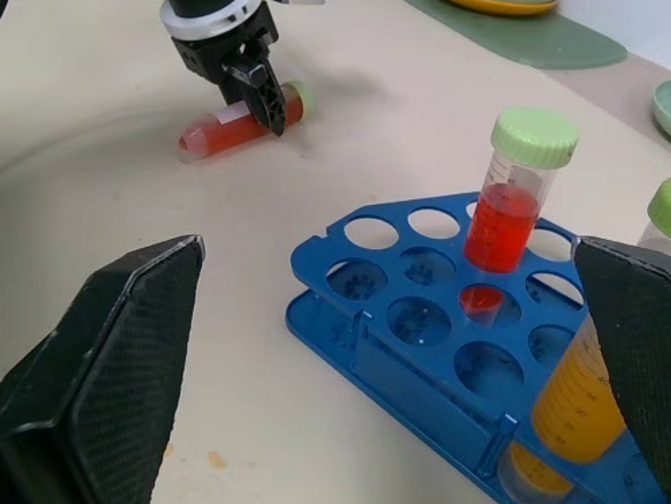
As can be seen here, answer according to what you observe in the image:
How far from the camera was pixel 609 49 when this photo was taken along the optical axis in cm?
66.6

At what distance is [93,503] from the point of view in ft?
0.204

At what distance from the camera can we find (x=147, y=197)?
0.346 metres

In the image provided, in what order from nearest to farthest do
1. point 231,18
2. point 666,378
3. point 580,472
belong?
point 666,378, point 580,472, point 231,18

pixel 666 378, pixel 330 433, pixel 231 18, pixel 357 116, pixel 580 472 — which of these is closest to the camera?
pixel 666 378

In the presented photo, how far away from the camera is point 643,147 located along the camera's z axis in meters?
0.475

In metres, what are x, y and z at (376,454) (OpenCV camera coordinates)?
(0.018, 0.087, 0.233)

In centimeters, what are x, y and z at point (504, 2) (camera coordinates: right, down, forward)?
(22.4, -33.1, 68.0)

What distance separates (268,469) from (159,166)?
23.2cm

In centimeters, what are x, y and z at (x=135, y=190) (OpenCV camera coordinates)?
(-13.1, -4.1, 34.9)

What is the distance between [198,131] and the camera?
1.198 ft

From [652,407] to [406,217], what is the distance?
8.46 inches

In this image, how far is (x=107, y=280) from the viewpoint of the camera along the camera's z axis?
0.240ft

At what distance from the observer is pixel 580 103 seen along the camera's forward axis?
1.741ft

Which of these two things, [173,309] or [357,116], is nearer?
[173,309]

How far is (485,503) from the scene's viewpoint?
0.726ft

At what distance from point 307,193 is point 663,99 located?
0.403m

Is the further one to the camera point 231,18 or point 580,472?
point 231,18

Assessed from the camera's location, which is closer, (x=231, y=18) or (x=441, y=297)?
(x=441, y=297)

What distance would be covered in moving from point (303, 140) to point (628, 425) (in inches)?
14.13

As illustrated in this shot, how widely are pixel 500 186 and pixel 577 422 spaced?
0.334 feet

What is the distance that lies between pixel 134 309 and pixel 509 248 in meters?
0.208

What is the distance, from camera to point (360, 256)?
0.855 ft
